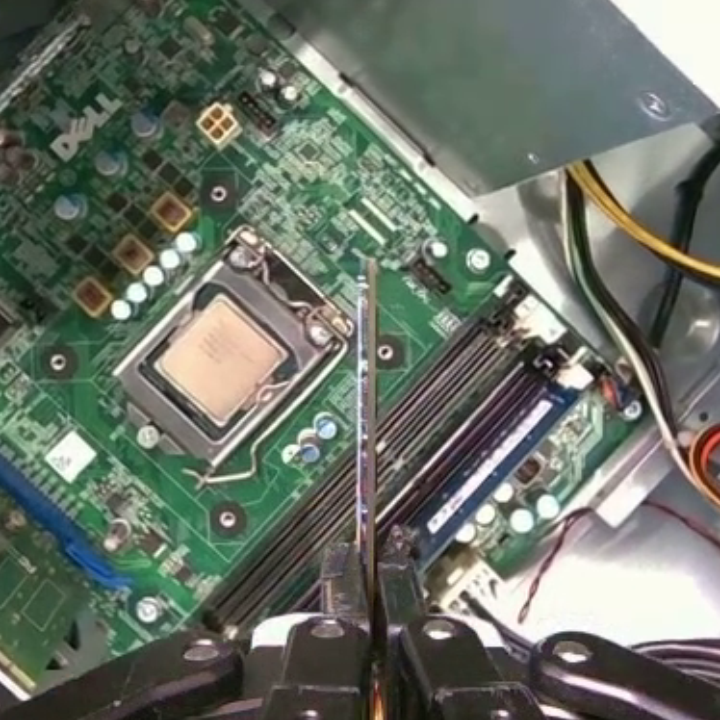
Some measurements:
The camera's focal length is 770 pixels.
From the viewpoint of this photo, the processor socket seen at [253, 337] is 24 centimetres away.
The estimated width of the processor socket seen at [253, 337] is 7 centimetres.
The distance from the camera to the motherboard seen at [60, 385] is 25 centimetres.
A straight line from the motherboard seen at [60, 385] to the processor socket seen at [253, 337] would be 6 centimetres long.
